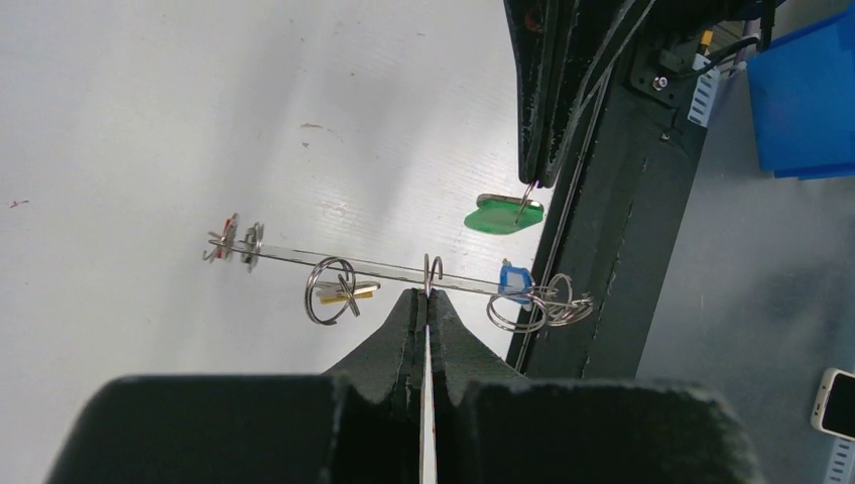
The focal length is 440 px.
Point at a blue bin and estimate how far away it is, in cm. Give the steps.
Position in the image: (803, 71)
Endpoints: (801, 30), (801, 177)
Apparent size = 177 - 30 = 147 px
Actual size ≈ 14.7 cm
Distance = focal length * actual size / apparent size = 440 * 14.7 / 147 = 44.0 cm
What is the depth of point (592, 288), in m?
0.446
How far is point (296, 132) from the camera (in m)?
0.361
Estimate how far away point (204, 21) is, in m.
0.339
